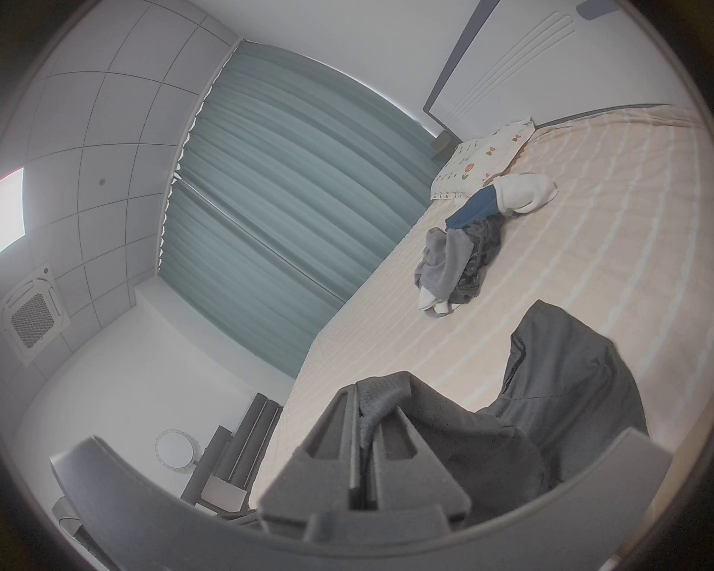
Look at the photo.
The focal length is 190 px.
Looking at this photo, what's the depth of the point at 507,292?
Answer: Approximately 32.8 cm
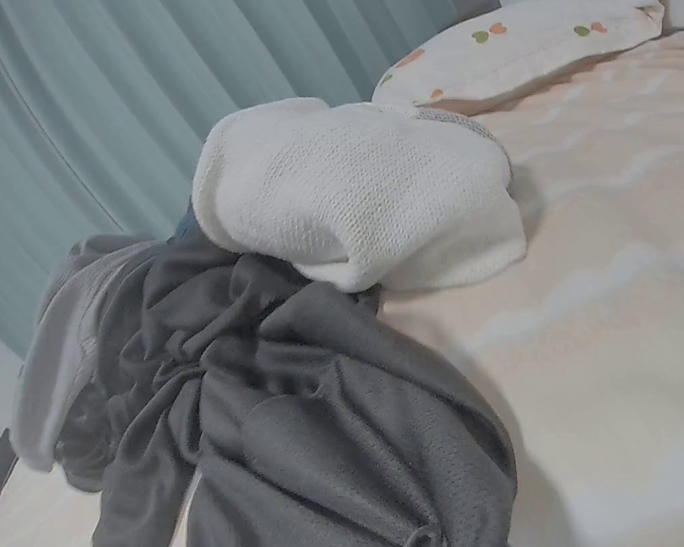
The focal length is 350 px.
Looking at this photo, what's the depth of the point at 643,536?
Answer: Approximately 4.2 cm
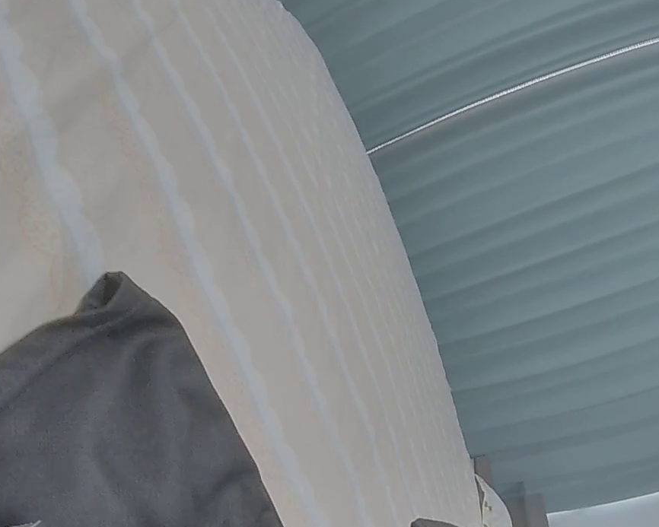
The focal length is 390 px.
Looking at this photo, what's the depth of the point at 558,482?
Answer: Approximately 151.7 cm
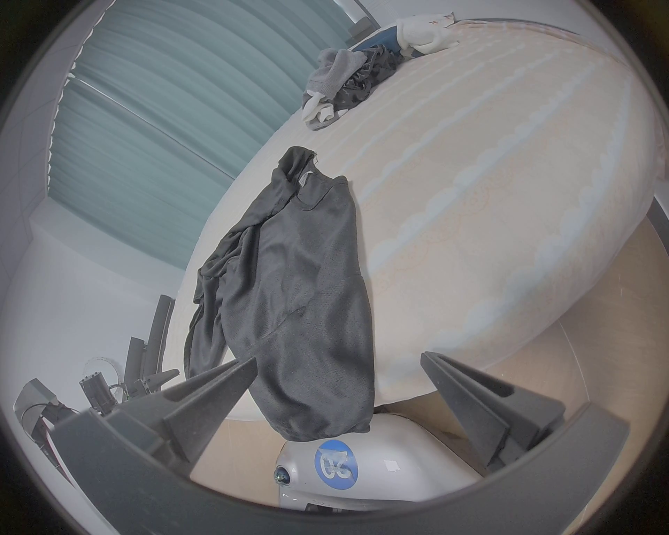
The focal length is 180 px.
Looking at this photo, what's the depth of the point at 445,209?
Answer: Approximately 11.4 cm
